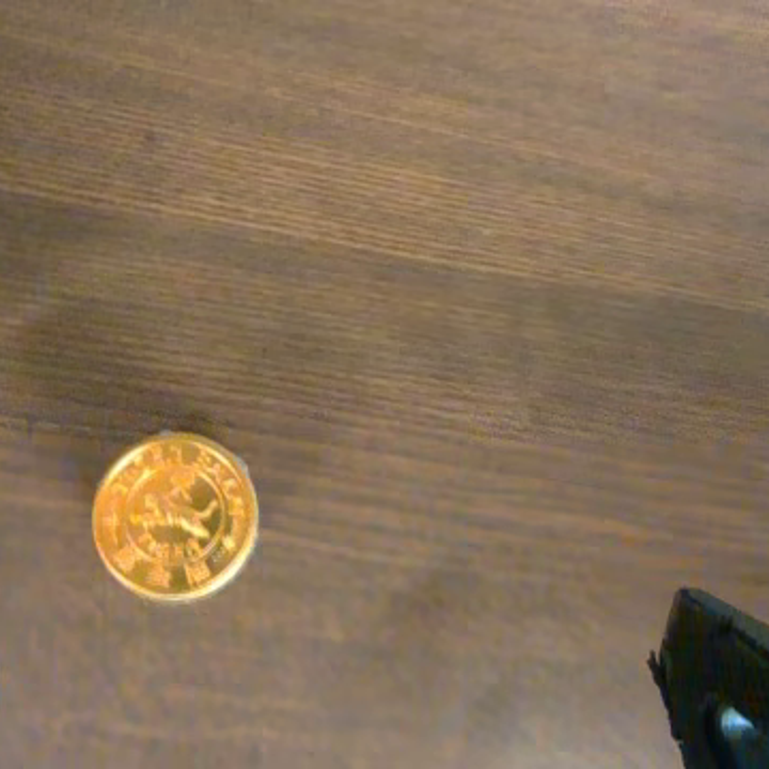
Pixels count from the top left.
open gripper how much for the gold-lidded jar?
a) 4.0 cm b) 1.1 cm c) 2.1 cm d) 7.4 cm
a
